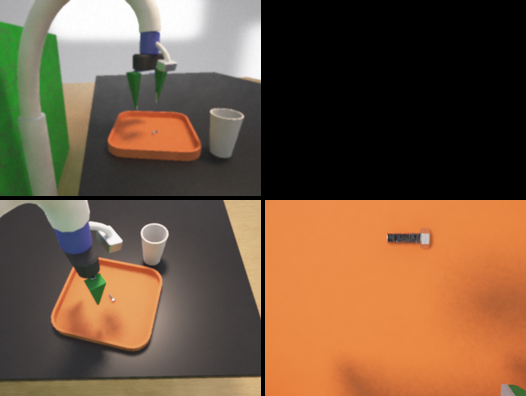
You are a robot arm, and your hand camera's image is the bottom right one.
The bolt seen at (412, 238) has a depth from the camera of 18.9 centimetres.
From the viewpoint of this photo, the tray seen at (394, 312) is 20.6 centimetres away.
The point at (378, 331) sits 20.9 centimetres from the camera.
